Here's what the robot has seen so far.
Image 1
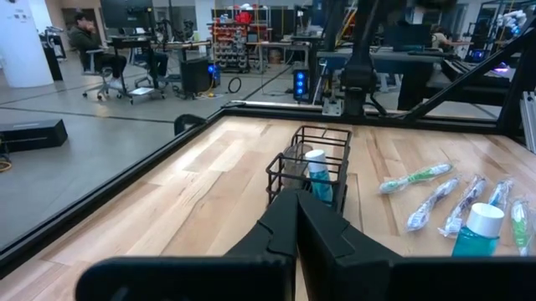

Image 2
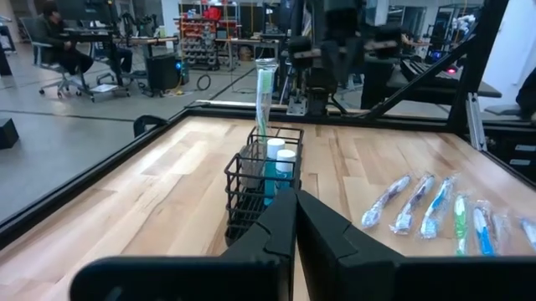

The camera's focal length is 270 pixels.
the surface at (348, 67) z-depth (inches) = 17.5
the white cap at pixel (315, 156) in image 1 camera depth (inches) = 14.2
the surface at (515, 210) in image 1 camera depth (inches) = 16.2
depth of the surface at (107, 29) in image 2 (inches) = 136.4
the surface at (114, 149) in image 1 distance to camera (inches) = 95.8
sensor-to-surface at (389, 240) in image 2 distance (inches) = 14.7
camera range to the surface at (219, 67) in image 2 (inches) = 175.0
